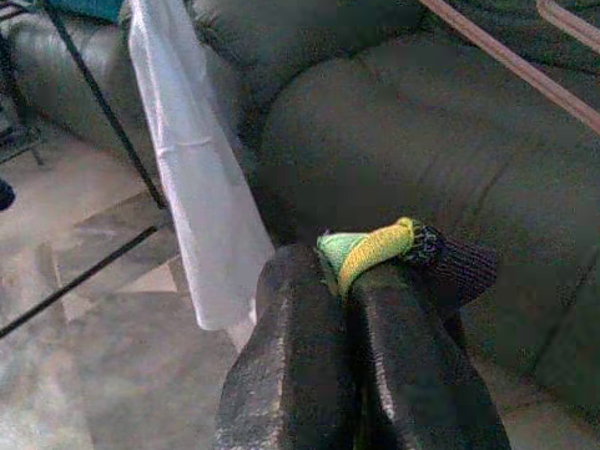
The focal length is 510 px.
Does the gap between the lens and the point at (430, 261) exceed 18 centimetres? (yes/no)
no
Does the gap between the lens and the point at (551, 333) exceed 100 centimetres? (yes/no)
no
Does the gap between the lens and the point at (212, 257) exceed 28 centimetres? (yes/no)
yes
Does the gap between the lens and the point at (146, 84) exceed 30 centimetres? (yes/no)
yes
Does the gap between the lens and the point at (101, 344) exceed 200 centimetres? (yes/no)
no
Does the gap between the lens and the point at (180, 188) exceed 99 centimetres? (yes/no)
no
